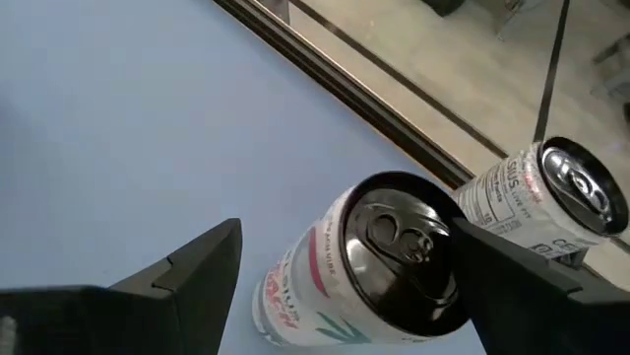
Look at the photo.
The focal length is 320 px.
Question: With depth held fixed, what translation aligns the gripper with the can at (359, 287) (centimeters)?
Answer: 0.2 cm to the right, 0.8 cm down.

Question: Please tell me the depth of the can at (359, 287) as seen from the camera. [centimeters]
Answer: Approx. 9.5 cm.

